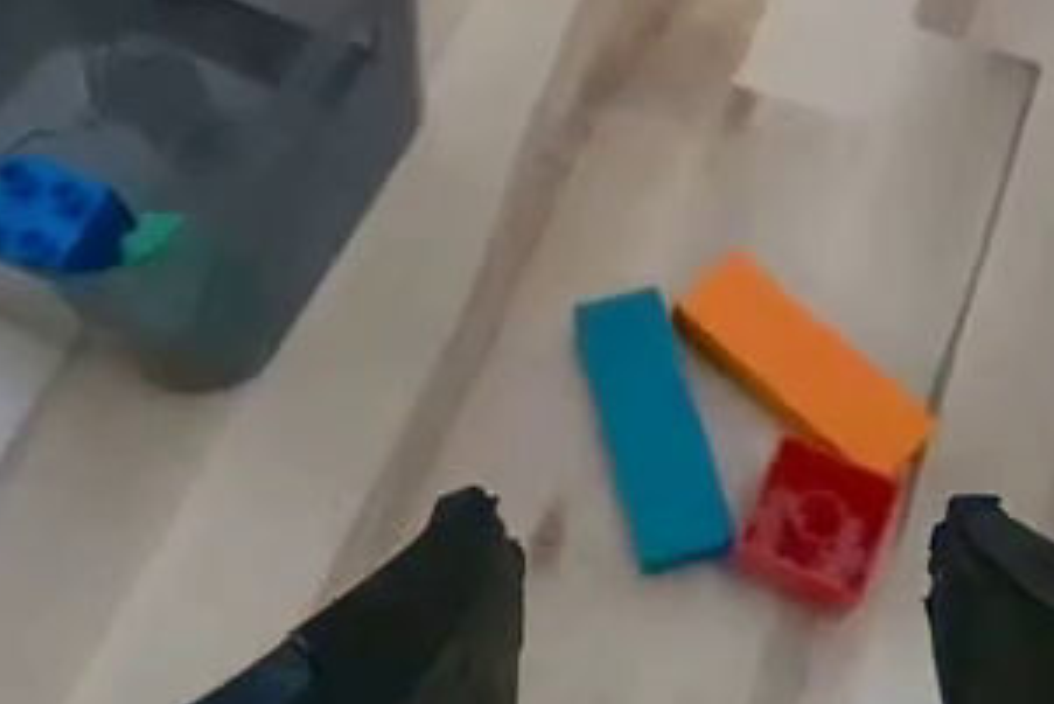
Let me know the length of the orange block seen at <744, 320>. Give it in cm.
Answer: 7.1 cm.
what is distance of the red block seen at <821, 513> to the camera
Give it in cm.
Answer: 27.7 cm.
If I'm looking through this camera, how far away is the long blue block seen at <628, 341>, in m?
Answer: 0.300 m.
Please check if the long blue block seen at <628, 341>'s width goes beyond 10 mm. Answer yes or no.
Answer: Yes.
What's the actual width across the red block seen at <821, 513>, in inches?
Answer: 1.2 in.
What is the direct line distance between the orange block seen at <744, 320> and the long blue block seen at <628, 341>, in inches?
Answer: 1.2 in.
